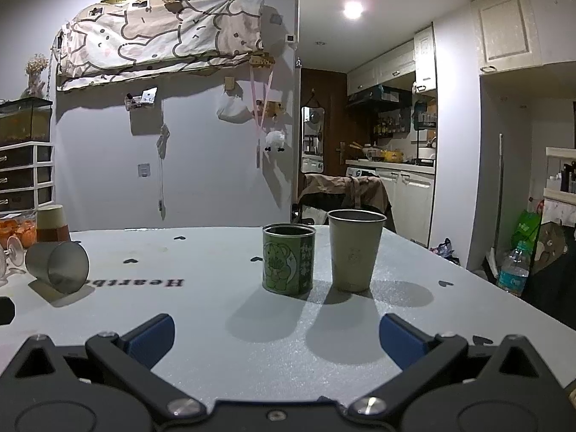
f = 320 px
- Distance (the beige cup @ (354, 255), the green printed cup @ (288, 260)): 9 cm.
- longest side of the green printed cup @ (288, 260): 10 cm.
- the green printed cup @ (288, 260) observed depth: 41 cm.
- the green printed cup @ (288, 260) width across: 7 cm.
